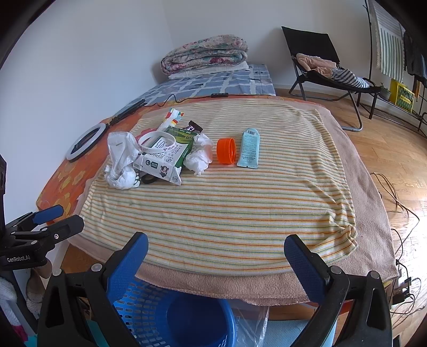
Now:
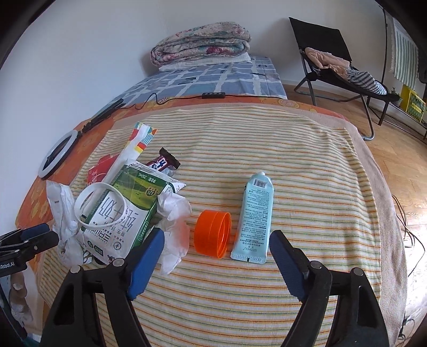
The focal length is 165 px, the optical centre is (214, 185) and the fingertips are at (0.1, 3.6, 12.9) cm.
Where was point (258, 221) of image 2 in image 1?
[251, 148]
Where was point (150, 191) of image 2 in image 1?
[188, 137]
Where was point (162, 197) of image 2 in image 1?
[196, 137]
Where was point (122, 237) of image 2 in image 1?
[172, 156]
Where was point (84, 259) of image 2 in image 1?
[135, 181]
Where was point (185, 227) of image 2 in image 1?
[210, 149]
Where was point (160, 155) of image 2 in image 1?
[189, 125]
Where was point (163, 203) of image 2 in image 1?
[197, 140]
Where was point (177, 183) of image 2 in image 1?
[203, 134]
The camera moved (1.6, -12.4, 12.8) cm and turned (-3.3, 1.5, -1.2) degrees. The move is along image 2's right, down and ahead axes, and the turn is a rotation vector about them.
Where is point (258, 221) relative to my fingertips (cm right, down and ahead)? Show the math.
In image 1: (251, 148)
Lens distortion: small
Corrected for the turn = (251, 148) rotated by (3.3, -1.5, 1.2) degrees = (248, 139)
Shift in y = 139 - 221 = -82 px
Pixels from centre = 139 - 185 = -46 px
Depth = (focal length * move down - pixels from centre * move ahead) / shift = (165 * (-12.4) - (-46) * 12.8) / (-82) = (-2046 - (-588.8)) / (-82) = -1457.2 / (-82) = 17.8 cm
Right of the camera ≈ 4.9 cm
Down from the camera ≈ 4.0 cm
From the fingertips = (right, down, depth) - fingertips = (4.9, 4.0, 17.8) - (0.1, 3.6, 12.9) = (4.8, 0.4, 4.9) cm
Between the fingers? no
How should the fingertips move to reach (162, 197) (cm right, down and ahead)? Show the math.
In image 1: (196, 137)
Lens distortion: small
Corrected for the turn = (196, 137) rotated by (3.3, -1.5, 1.2) degrees = (192, 126)
Shift in y = 126 - 197 = -71 px
Pixels from centre = 126 - 185 = -59 px
Depth = (focal length * move down - pixels from centre * move ahead) / shift = (165 * (-12.4) - (-59) * 12.8) / (-71) = (-2046 - (-755.2)) / (-71) = -1290.8 / (-71) = 18.2 cm
Right of the camera ≈ -6.1 cm
Down from the camera ≈ 1.4 cm
From the fingertips = (right, down, depth) - fingertips = (-6.1, 1.4, 18.2) - (0.1, 3.6, 12.9) = (-6.2, -2.2, 5.3) cm
Between the fingers? no
